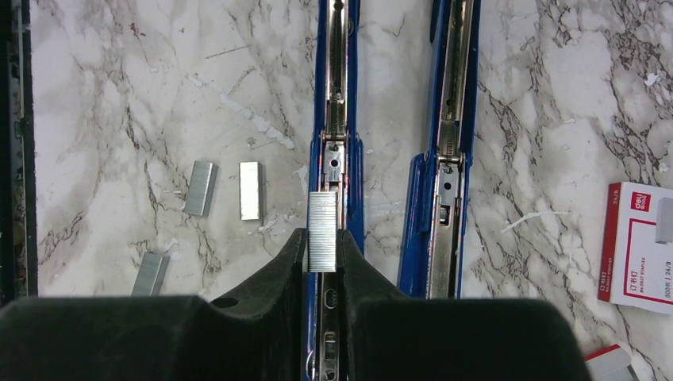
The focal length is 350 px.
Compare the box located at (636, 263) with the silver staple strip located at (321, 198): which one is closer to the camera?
silver staple strip
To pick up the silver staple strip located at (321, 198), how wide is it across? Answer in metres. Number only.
0.011
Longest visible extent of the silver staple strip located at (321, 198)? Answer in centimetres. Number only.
3.4
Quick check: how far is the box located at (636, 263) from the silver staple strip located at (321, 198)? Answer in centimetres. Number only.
17.9
